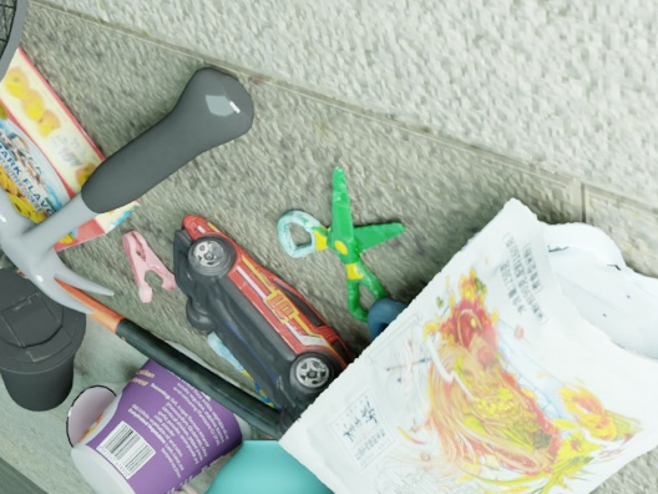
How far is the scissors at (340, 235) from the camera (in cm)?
67.0
